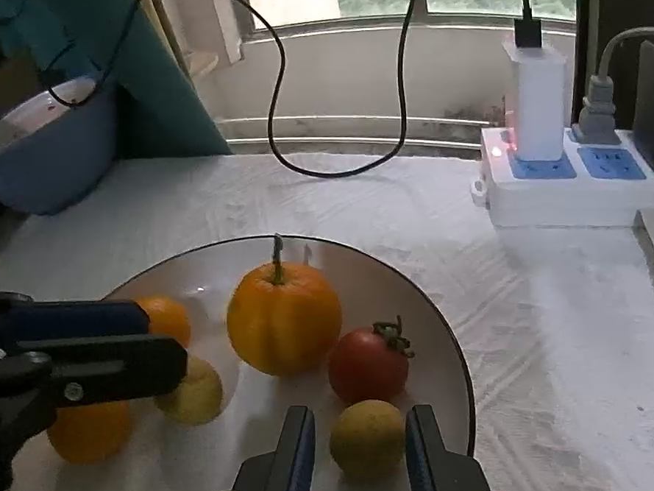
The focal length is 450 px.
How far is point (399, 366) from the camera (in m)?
0.146
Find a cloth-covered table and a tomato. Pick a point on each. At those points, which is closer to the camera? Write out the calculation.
Cloth-covered table: at (549, 333), depth ≈ 17.3 cm
Tomato: at (368, 367), depth ≈ 14.5 cm
Compare the depths: 14.5 < 17.3
Closer: tomato
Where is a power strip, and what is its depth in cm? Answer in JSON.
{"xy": [571, 185], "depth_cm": 20.3}
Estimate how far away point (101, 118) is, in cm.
29.5
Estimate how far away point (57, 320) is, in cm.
12.6
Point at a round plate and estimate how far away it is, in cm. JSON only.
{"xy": [442, 349], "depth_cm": 14.5}
